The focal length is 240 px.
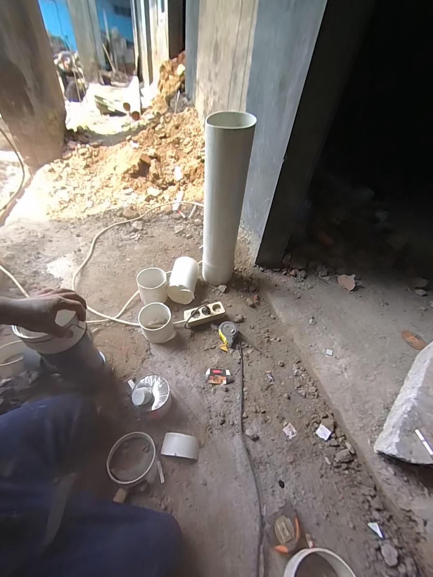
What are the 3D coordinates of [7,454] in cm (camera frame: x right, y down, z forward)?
(-37.2, 29.6, 42.6)

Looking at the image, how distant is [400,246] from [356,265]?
0.403 metres

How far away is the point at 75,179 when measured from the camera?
1.765 meters

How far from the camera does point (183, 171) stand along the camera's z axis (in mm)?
1717

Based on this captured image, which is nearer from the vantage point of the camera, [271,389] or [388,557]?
[388,557]

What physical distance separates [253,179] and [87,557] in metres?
1.185

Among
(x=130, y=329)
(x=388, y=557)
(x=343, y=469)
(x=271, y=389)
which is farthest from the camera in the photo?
(x=130, y=329)

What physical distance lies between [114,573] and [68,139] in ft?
7.837

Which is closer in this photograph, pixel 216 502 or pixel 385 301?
pixel 216 502

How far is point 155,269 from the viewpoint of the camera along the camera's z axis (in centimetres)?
99.7

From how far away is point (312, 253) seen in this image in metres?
1.227

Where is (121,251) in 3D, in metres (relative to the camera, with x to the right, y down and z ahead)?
(-0.498, -0.197, 1.264)

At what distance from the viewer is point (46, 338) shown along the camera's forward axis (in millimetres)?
523

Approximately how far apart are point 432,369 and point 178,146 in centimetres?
185.3

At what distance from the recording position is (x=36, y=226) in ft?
4.402

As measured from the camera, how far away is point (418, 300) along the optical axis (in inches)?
44.00

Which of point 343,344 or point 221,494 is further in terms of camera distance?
point 343,344

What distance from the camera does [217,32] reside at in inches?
49.08

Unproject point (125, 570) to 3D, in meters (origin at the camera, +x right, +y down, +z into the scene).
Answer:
(-0.142, 0.442, 0.376)

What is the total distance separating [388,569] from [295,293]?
0.805 meters

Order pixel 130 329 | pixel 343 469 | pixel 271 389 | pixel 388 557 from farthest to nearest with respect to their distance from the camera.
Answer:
pixel 130 329
pixel 271 389
pixel 343 469
pixel 388 557

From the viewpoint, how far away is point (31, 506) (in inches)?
15.81

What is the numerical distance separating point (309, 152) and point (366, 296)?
2.225 ft
